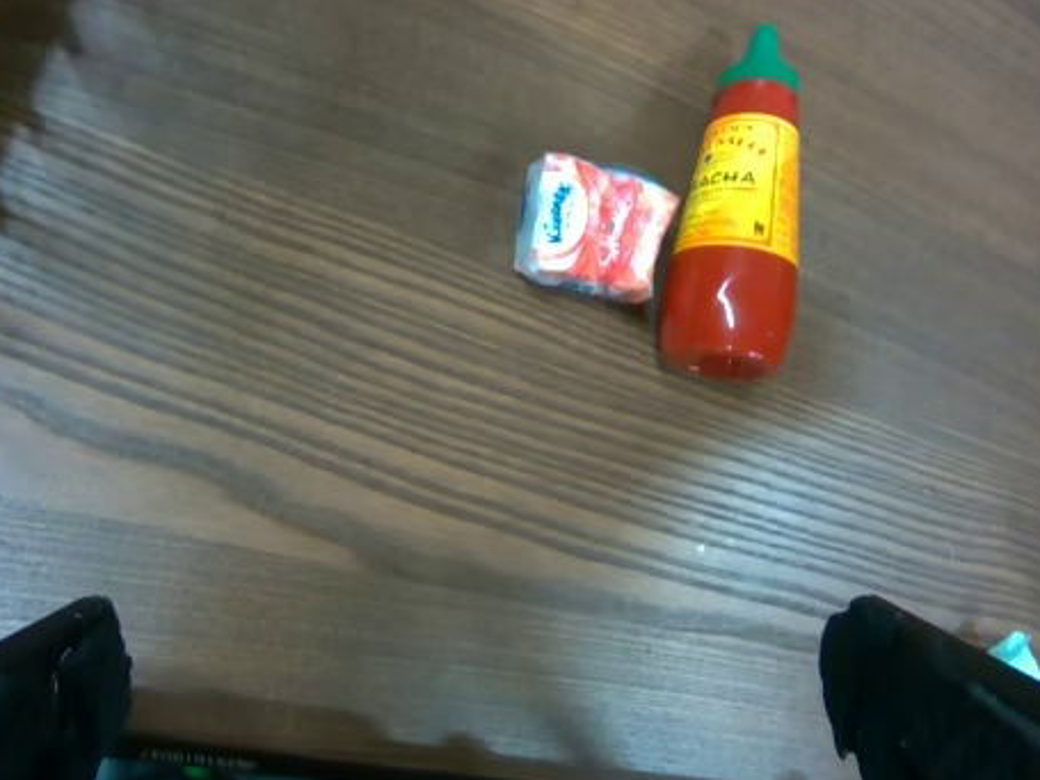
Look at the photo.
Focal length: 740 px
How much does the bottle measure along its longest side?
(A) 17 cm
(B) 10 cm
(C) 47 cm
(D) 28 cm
A

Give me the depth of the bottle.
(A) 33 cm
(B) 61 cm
A

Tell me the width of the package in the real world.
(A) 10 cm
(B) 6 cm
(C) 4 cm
B

